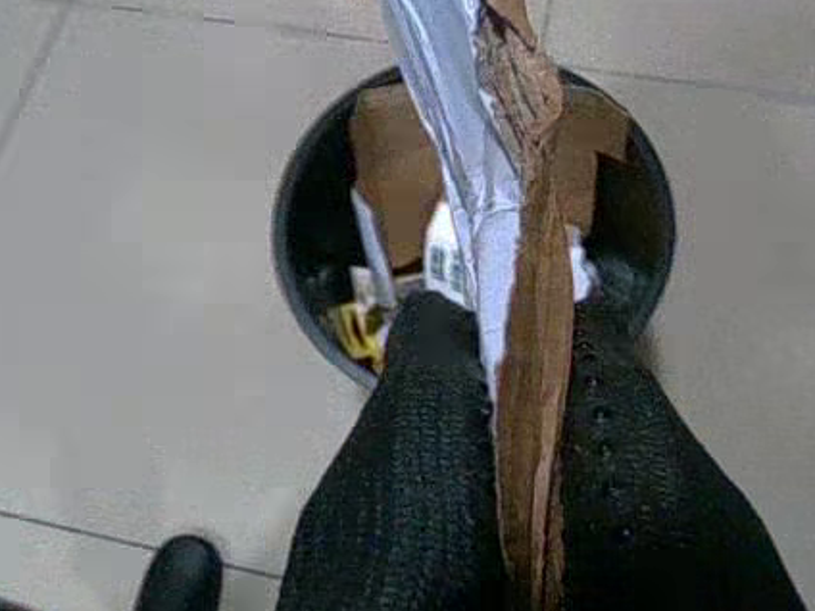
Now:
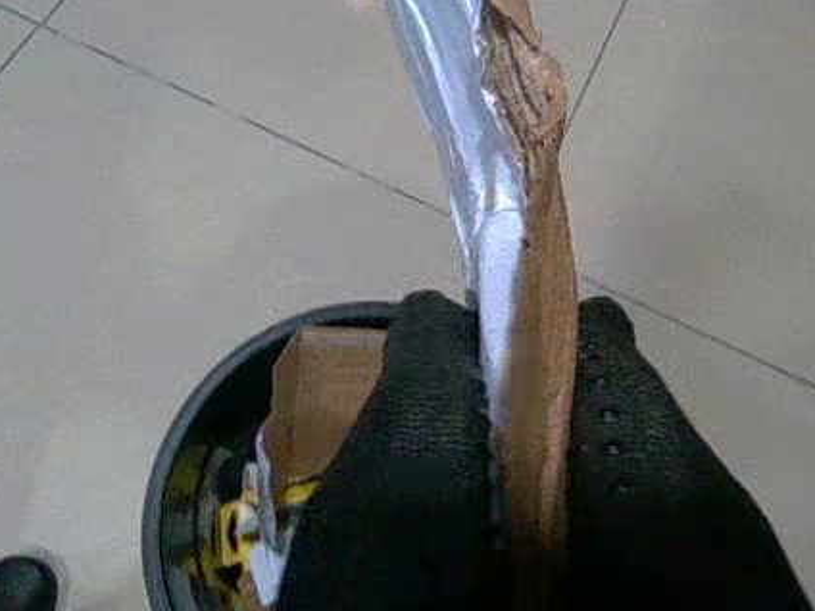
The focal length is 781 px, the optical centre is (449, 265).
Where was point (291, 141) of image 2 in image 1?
[314, 32]
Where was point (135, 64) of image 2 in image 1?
[159, 8]
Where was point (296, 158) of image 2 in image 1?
[323, 45]
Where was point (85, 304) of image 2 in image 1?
[175, 212]
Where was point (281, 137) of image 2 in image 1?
[304, 31]
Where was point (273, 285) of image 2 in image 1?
hidden
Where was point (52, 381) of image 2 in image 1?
[166, 280]
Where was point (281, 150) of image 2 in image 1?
[308, 42]
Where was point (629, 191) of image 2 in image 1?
out of view
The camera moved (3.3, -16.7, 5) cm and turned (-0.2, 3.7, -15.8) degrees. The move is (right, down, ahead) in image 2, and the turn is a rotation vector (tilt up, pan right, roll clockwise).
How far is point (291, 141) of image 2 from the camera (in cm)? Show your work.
Match in image 1: (314, 32)
Lens distortion: small
Without the rotation = (314, 32) rotated by (0.2, -3.7, 15.8) degrees = (332, -9)
Disparity in y = -9 - 141 = -150 px
Pixels from centre = -9 - 265 = -274 px
Depth = (focal length * move down - pixels from centre * move ahead) / disparity = (781 * (-16.7) - (-274) * 5) / (-150) = (-13042.7 - (-1370)) / (-150) = -11672.7 / (-150) = 77.8 cm
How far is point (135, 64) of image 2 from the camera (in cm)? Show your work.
Match in image 1: (159, 8)
Lens distortion: small
Without the rotation = (159, 8) rotated by (0.2, -3.7, 15.8) degrees = (185, -79)
Disparity in y = -79 - 64 = -143 px
Pixels from centre = -79 - 265 = -344 px
Depth = (focal length * move down - pixels from centre * move ahead) / disparity = (781 * (-16.7) - (-344) * 5) / (-143) = (-13042.7 - (-1720)) / (-143) = -11322.7 / (-143) = 79.2 cm
